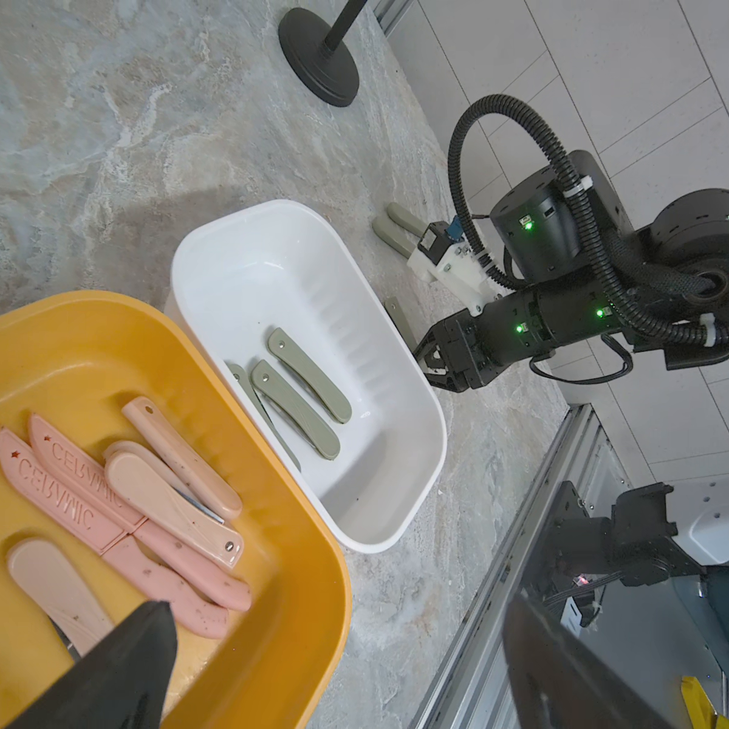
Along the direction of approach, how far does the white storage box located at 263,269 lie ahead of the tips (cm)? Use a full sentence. The forward distance from the fingertips along the tool axis to the white storage box located at 263,269 is 29.8 centimetres.
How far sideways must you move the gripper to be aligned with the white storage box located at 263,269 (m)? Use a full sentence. Measured sideways from the fingers, the position of the white storage box located at 263,269 is 0.073 metres to the left.
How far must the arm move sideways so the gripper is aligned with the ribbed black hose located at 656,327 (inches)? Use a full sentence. In the left-right direction, the ribbed black hose located at 656,327 is displaced from the claw by 8.0 inches to the right.
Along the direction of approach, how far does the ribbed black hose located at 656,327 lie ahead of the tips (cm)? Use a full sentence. Along where the gripper points, the separation between its tips and the ribbed black hose located at 656,327 is 18.9 centimetres.
